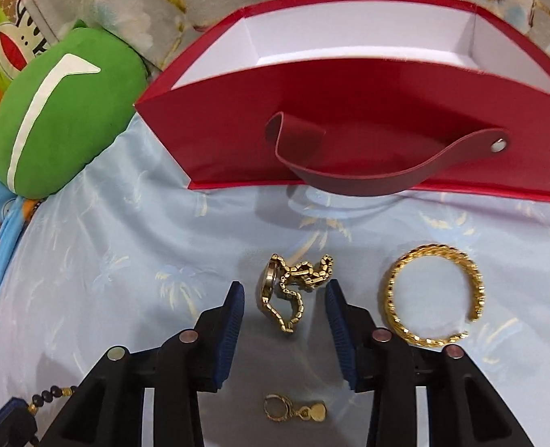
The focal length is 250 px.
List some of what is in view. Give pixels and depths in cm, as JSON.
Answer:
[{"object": "red box", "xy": [364, 117], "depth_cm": 11.6}, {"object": "gold watch", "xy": [290, 291], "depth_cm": 12.4}]

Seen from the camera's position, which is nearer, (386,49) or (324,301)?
(324,301)

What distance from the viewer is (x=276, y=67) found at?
10.1 cm

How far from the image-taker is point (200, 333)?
3.15 inches

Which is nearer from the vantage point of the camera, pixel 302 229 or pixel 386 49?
pixel 302 229

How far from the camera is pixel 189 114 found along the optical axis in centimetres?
13.6

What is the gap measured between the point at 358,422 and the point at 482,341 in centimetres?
7.7

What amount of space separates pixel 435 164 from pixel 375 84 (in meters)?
0.048

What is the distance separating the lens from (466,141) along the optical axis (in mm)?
96

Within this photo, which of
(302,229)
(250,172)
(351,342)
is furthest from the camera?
(250,172)

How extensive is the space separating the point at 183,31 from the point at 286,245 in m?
0.398

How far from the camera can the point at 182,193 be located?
198 millimetres

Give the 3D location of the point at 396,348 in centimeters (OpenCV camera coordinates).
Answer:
(3.8, 4.0, 6.6)

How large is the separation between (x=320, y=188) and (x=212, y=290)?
0.085 metres

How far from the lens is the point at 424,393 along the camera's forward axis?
0.082 m

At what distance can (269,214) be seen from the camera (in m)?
0.166

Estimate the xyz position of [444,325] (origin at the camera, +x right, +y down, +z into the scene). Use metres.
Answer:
(0.086, 0.052, 0.098)

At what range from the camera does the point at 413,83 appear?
0.090m
